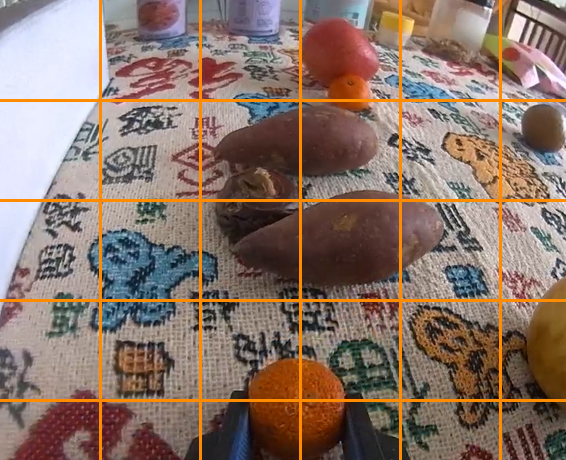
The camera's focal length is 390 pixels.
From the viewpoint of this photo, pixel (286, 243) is 15.0 cm away.
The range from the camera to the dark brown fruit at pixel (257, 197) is 17.4 cm.
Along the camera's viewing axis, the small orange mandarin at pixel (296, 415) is 9.6 cm out.
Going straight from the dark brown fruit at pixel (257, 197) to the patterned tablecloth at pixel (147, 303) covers 6.6 cm.
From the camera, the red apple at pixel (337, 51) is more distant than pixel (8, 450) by 19.3 cm.
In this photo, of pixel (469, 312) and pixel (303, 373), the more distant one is pixel (469, 312).
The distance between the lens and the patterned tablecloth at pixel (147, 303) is 15.4 cm.
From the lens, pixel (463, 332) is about 15.7 cm away.
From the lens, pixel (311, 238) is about 15.0 cm away.
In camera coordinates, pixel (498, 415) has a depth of 12.7 cm.
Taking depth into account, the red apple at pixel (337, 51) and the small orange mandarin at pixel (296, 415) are 28.0 cm apart.
